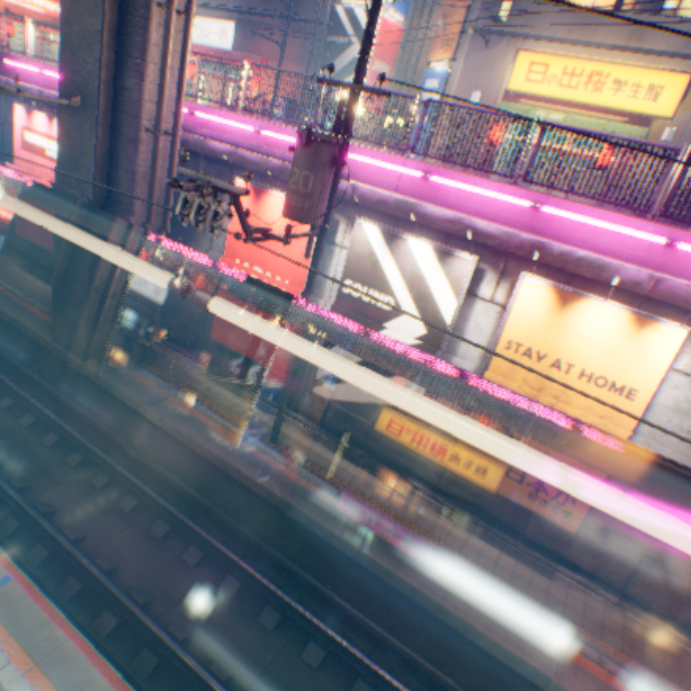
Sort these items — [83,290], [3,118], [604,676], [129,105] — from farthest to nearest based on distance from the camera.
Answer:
[3,118] > [83,290] > [129,105] > [604,676]

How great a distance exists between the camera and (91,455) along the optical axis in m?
11.8

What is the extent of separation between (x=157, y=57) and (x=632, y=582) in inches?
583

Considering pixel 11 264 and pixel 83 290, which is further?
pixel 11 264

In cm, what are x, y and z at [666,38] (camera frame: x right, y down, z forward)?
(1026, -991, 1667)

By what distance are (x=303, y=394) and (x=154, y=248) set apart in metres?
11.1

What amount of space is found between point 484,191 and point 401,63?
2064 cm

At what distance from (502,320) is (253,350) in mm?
6326

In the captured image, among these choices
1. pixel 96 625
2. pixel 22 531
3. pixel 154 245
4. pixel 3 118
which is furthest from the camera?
pixel 3 118

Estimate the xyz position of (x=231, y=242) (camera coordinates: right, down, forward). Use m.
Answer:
(-2.94, -2.65, 12.53)

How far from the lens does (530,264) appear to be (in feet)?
32.4

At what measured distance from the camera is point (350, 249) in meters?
10.9

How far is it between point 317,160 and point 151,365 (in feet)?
27.2

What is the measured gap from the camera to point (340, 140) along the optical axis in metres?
8.80

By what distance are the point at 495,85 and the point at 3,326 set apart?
1933 cm

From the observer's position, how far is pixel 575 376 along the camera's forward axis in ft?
30.6

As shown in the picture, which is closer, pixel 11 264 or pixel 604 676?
pixel 604 676

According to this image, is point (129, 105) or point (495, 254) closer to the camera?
point (495, 254)

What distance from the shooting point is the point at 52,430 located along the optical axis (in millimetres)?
12416

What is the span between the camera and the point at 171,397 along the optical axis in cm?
1297

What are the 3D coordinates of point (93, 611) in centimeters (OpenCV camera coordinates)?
(-445, 466, 861)

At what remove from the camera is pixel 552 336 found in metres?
9.37

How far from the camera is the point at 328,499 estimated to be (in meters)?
11.1
